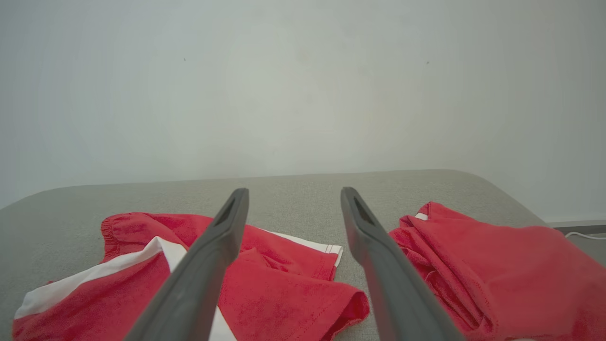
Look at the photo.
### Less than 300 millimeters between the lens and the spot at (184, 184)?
No

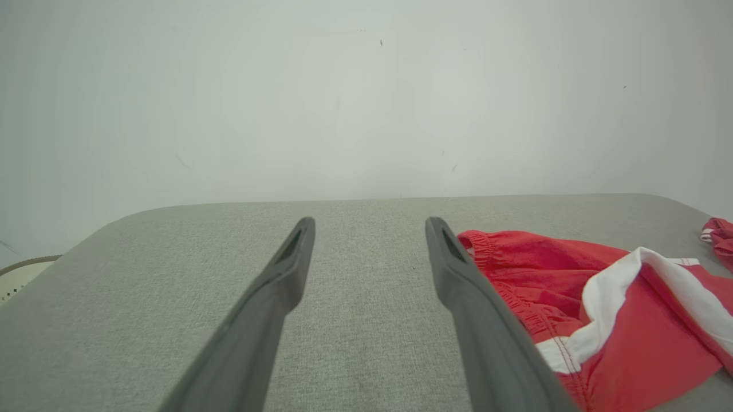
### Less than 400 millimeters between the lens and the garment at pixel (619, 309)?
Yes

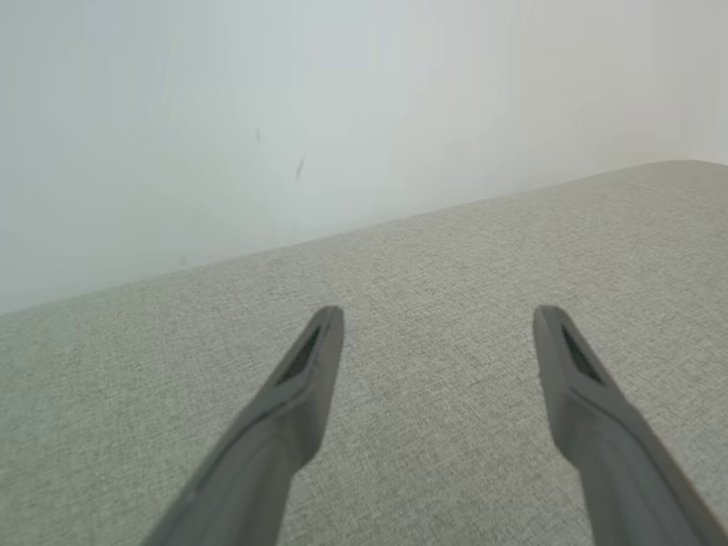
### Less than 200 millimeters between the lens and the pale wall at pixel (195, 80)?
No

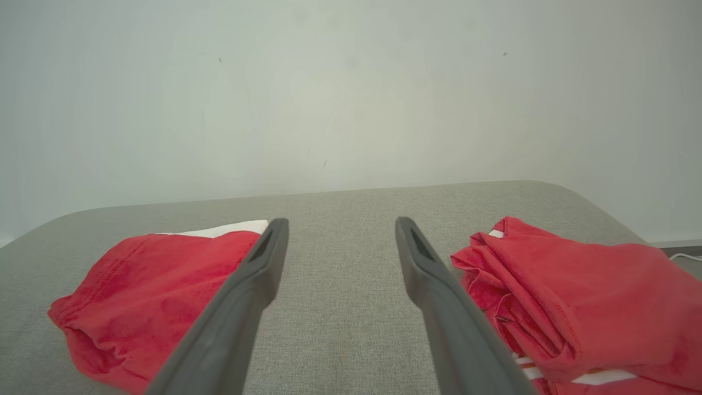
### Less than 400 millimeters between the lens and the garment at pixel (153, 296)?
Yes

